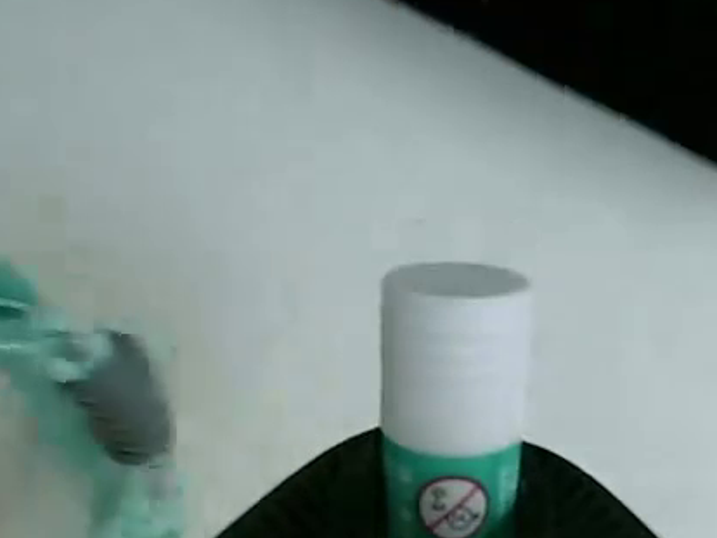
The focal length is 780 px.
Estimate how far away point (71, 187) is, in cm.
36.9
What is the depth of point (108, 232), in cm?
36.3
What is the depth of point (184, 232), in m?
0.370
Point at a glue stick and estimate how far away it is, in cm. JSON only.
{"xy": [456, 320], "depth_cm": 11.5}
